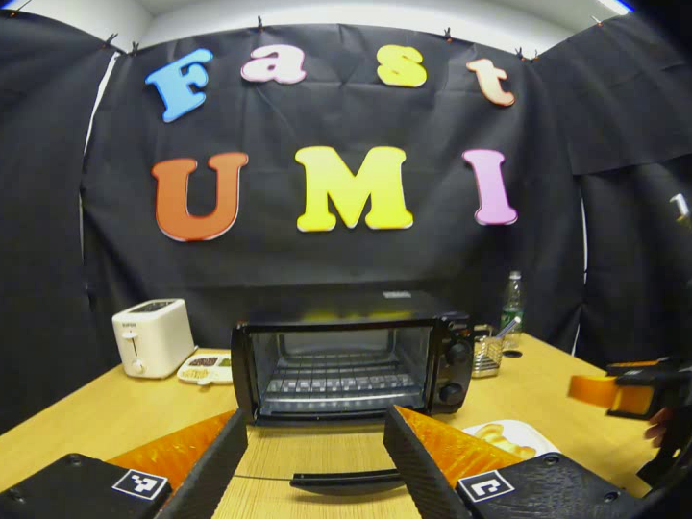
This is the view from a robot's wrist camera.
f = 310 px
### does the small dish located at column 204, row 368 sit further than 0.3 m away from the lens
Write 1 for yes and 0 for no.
1

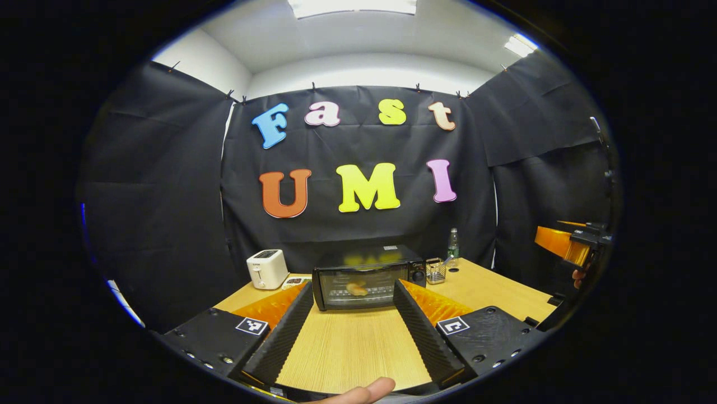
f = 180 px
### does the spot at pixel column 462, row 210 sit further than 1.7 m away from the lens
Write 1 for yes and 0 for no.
0

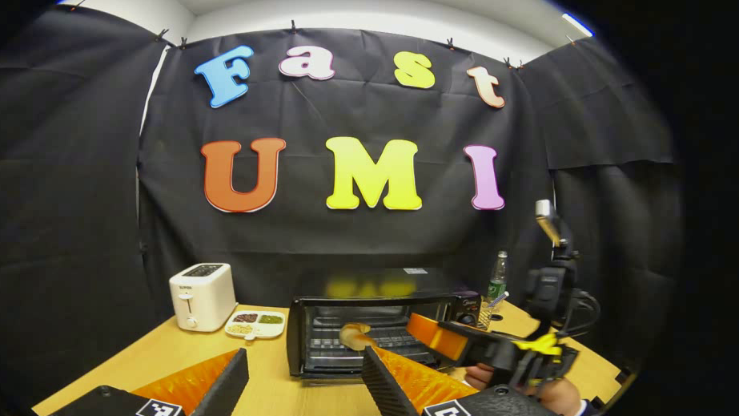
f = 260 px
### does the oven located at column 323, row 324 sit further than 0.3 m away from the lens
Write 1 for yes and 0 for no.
1

